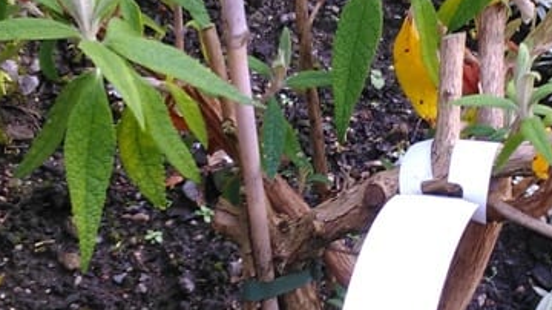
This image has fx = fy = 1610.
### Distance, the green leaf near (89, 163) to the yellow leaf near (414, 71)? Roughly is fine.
about 0.14 m

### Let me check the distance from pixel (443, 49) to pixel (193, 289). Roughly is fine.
about 0.26 m

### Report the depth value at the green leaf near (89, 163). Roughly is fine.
about 0.48 m

